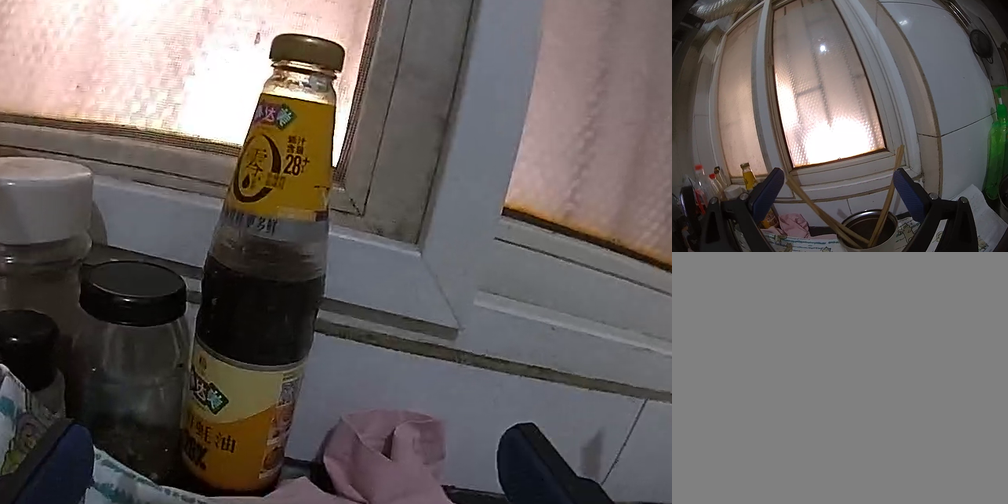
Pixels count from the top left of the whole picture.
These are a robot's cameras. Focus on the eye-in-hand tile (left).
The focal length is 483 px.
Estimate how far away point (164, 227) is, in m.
0.274
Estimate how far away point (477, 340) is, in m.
0.282
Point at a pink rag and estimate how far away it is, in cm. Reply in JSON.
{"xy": [395, 475], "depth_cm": 24.2}
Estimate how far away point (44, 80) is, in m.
0.294
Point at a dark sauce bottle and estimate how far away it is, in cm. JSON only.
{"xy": [256, 310], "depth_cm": 21.2}
